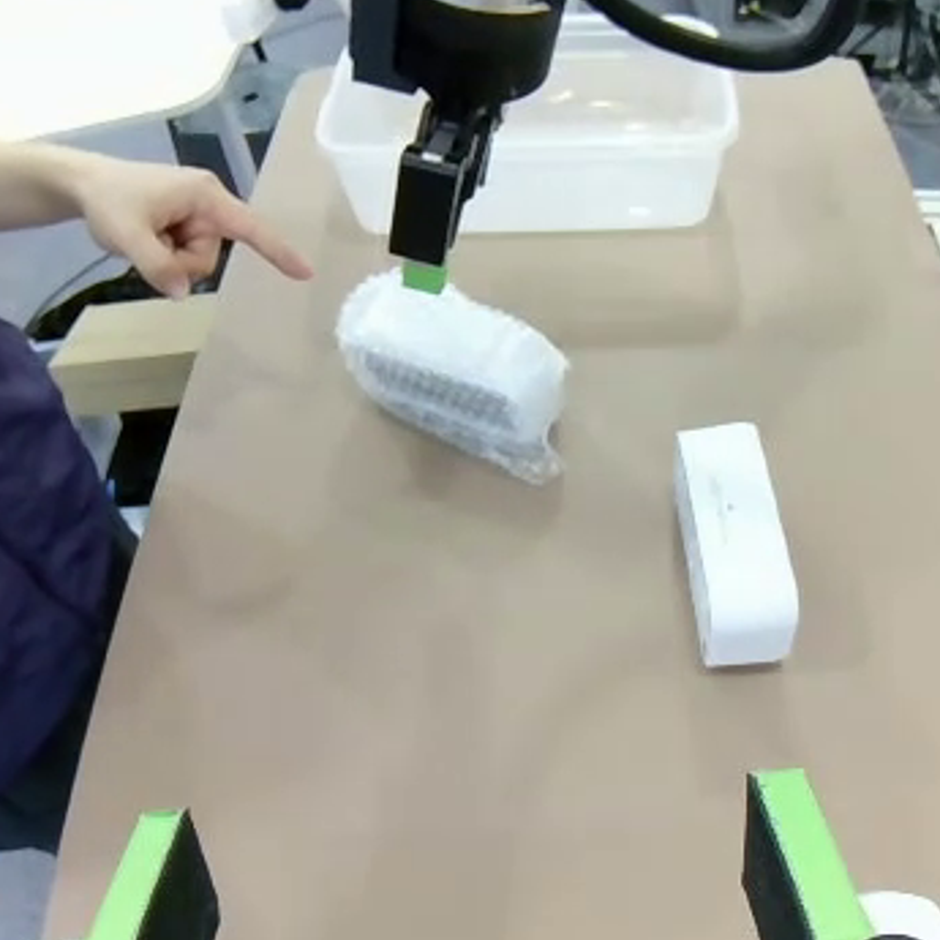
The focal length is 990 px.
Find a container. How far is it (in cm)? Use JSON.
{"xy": [614, 148], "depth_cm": 68.9}
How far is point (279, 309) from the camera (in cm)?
76.6
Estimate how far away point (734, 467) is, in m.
0.548
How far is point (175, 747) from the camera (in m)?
0.565
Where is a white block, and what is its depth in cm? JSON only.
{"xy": [737, 549], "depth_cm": 51.8}
